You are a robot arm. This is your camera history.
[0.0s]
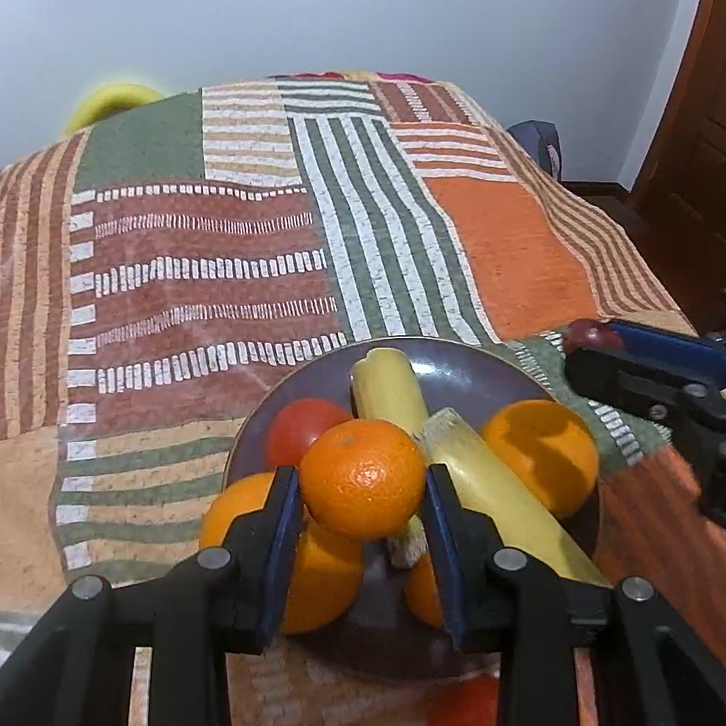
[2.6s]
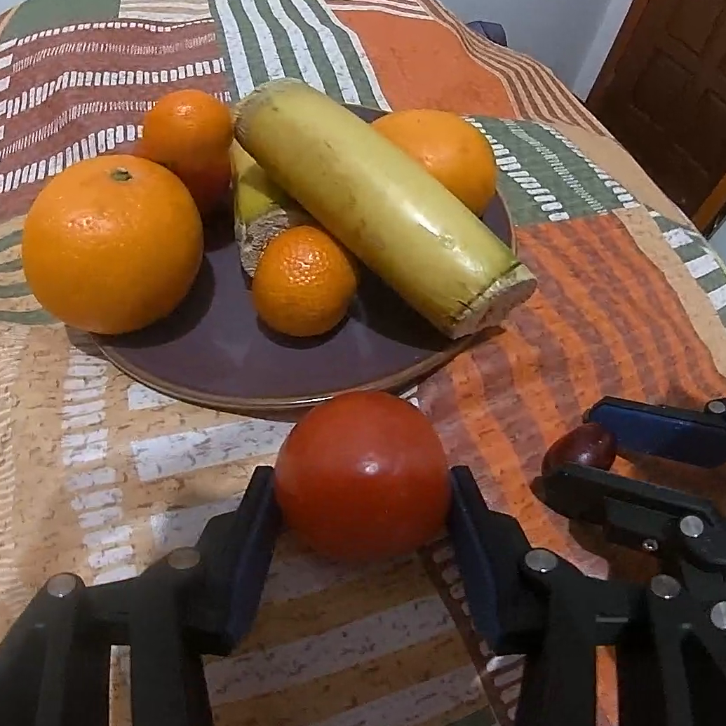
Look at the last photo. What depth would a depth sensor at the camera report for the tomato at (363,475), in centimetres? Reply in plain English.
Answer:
Relative to the camera, the tomato at (363,475) sits at a depth of 9.4 cm.
